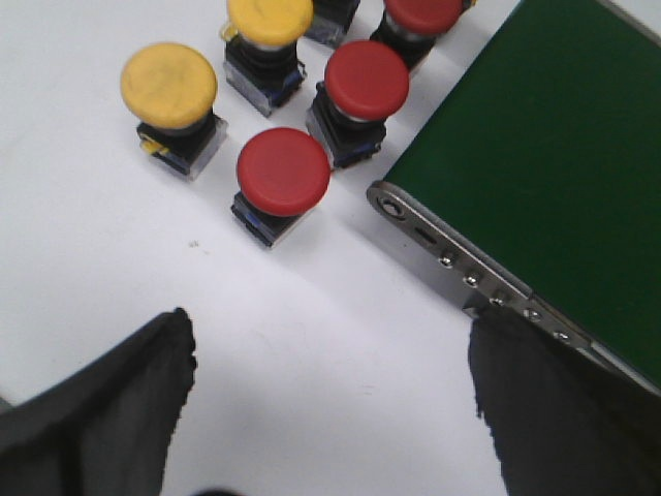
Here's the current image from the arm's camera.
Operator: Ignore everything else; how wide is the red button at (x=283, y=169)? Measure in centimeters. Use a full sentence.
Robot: The red button at (x=283, y=169) is approximately 3.8 cm in width.
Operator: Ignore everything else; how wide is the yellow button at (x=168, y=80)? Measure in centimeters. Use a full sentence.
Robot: The yellow button at (x=168, y=80) is approximately 3.8 cm in width.
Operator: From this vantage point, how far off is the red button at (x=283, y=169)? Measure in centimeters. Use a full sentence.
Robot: From where the picture was taken, the red button at (x=283, y=169) is about 20.6 cm away.
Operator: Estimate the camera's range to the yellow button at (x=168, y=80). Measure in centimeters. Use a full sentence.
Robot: The depth of the yellow button at (x=168, y=80) is 21.1 cm.
